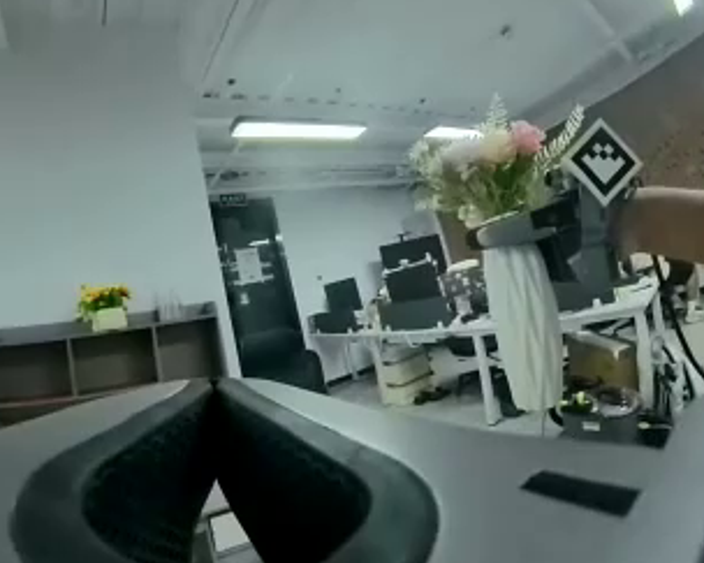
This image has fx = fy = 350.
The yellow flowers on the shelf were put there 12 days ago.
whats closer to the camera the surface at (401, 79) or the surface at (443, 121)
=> The surface at (401, 79).
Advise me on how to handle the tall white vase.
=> Grip the vase firmly but gently around its body and keep it upright so that the flowers don't fall out.
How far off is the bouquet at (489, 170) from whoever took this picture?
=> 40 centimeters.
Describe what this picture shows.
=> An office with desks, monitors and a shelf is seen past a dark gripper, while a tall white vase of flowers is held up on the right by another gripper attached near a person's arm.
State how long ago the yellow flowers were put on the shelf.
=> The yellow flowers were put on the shelf 12 days ago.
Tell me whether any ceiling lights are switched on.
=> Yes, there are lit lights on the ceiling.
